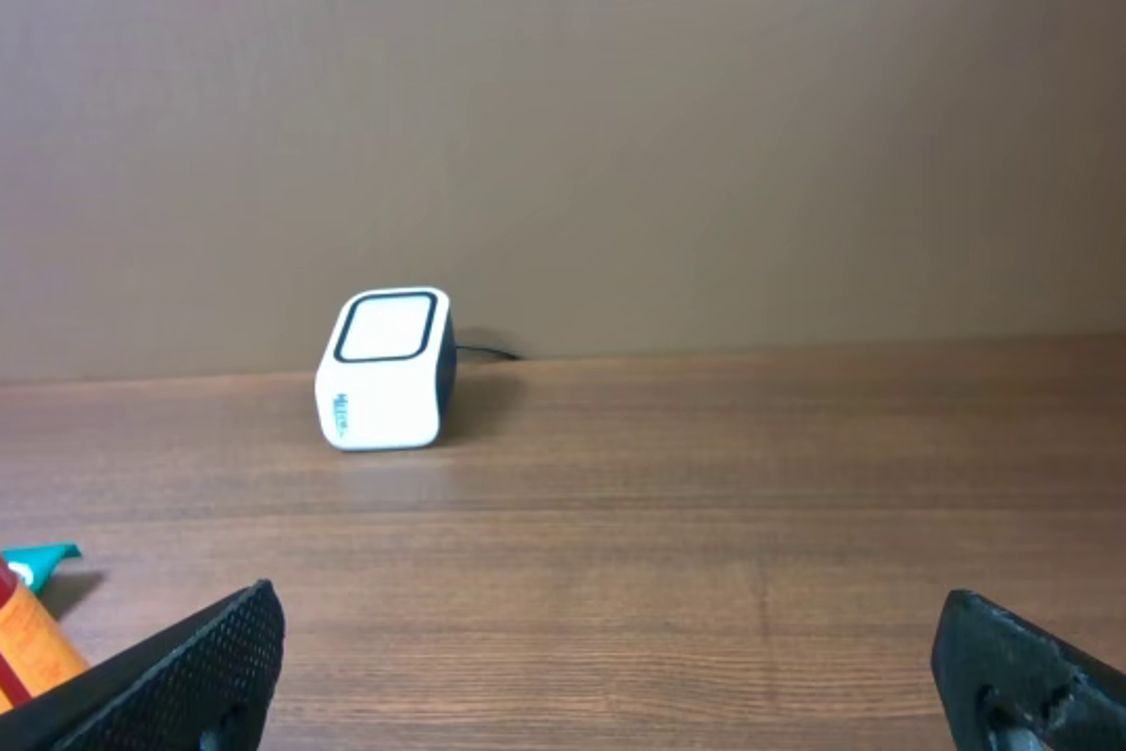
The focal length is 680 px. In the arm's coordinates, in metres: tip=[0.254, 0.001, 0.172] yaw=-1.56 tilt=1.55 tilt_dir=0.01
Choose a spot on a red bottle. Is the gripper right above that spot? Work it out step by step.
Red bottle: pixel (15, 658)
Where the gripper would land: below the image
Error right in the image ≈ -0.179 m
Error up in the image ≈ 0.071 m
Image right, in the arm's axes = (cos(yaw), sin(yaw)) = (cos(-1.56), sin(-1.56)) = (0.011, -1.000)
Image up, in the arm's axes = (-sin(yaw), cos(yaw)) = (1.000, 0.011)
Move = error right × image right + error up × image up = -0.179 × (0.011, -1.000) + 0.071 × (1.000, 0.011) = (0.069, 0.180) m
Target = tip + move = (0.254, 0.001) + (0.069, 0.180) = (0.323, 0.181) m
Length of the move = √(0.069² + 0.180²) = 0.193 m
Lined up (within 0.02 m)? 0.193 ≥ 0.02, so no
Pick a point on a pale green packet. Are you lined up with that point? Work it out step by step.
Pale green packet: pixel (34, 562)
Where the gripper would land: below the image
Error right in the image ≈ -0.332 m
Error up in the image ≈ 0.222 m
Image right, in the arm's axes = (cos(yaw), sin(yaw)) = (cos(-1.56), sin(-1.56)) = (0.011, -1.000)
Image up, in the arm's axes = (-sin(yaw), cos(yaw)) = (1.000, 0.011)
Move = error right × image right + error up × image up = -0.332 × (0.011, -1.000) + 0.222 × (1.000, 0.011) = (0.218, 0.334) m
Target = tip + move = (0.254, 0.001) + (0.218, 0.334) = (0.472, 0.335) m
Length of the move = √(0.218² + 0.334²) = 0.399 m
Lined up (within 0.02 m)? 0.399 ≥ 0.02, so no
